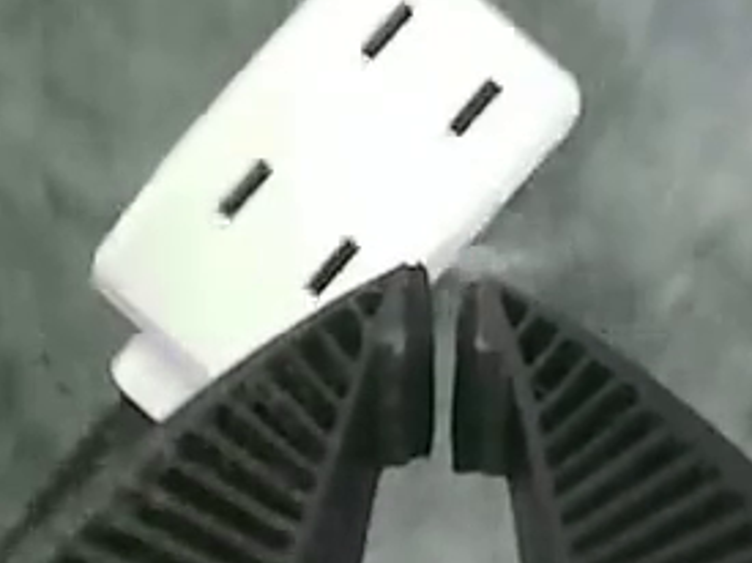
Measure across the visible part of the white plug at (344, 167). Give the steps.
Actual span ≈ 5.7 cm
Edge pixels: (136, 400), (490, 6)
Span in pixels = √((490 - 136)² + (400 - 6)²) = 530 px
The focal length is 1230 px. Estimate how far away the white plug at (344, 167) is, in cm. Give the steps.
Distance = focal length · actual span / span in pixels = 1230 · 5.7 / 530 = 13.2 cm
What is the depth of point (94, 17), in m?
0.15
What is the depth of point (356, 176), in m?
0.13
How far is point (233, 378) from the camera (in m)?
0.10
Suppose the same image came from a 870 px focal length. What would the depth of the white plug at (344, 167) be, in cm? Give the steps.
Distance = focal length · actual span / span in pixels = 870 · 5.7 / 530 = 9.4 cm
